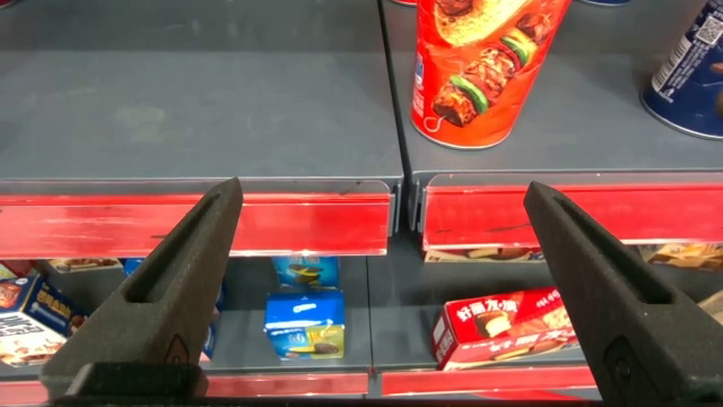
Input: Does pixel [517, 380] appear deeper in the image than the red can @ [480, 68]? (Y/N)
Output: Y
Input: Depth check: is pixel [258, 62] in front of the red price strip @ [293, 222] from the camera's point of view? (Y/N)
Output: N
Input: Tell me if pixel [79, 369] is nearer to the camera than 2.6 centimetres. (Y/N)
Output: N
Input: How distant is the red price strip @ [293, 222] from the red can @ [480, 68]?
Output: Approximately 131 millimetres
